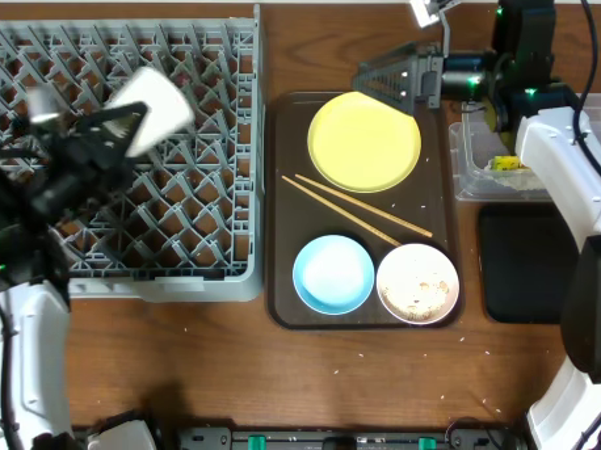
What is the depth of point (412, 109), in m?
0.665
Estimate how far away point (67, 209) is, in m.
0.634
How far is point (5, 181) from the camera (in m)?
0.567
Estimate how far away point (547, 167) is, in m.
0.577
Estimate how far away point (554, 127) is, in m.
0.583
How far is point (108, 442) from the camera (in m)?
0.630
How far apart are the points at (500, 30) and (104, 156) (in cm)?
44.1
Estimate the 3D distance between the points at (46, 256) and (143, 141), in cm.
19.1
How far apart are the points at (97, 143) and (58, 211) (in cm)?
8.3
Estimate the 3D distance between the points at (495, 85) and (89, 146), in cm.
43.9
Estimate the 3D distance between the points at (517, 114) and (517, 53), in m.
0.073
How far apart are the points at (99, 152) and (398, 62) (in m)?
0.332
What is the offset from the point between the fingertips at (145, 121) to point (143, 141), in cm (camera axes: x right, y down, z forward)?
-0.8, 2.0, 2.4
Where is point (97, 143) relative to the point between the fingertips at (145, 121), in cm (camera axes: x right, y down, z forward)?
-3.4, 3.2, -5.9
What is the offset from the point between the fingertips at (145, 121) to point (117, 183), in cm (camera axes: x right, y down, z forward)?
-3.4, 7.0, 1.0
